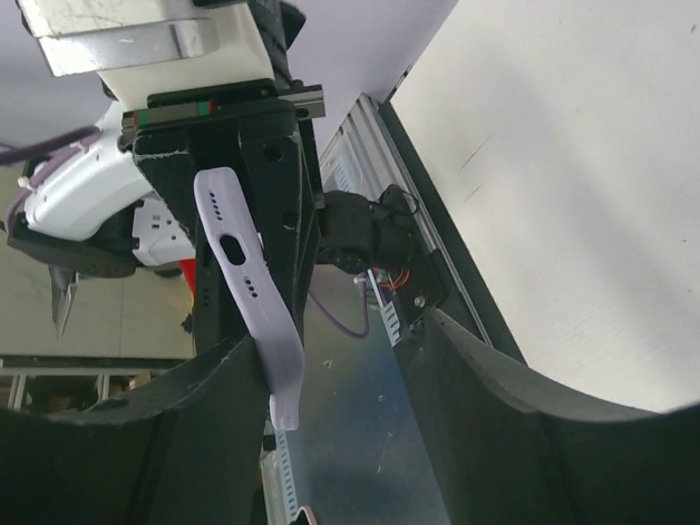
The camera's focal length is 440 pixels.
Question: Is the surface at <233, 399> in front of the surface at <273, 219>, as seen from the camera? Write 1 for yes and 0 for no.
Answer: 1

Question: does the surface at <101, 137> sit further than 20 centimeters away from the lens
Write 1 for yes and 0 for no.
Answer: 1

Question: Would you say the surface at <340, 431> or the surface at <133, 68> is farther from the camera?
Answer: the surface at <340, 431>

